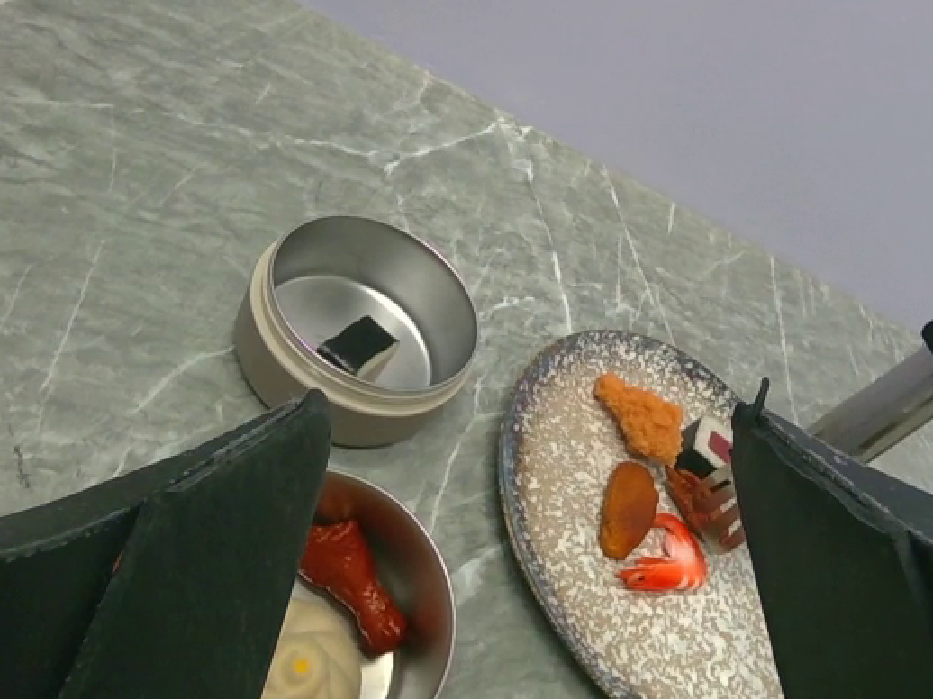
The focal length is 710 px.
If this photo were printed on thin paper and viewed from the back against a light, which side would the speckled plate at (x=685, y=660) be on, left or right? Left.
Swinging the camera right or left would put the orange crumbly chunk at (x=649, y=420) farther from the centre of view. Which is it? Left.
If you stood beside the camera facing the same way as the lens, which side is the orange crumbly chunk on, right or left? Right.
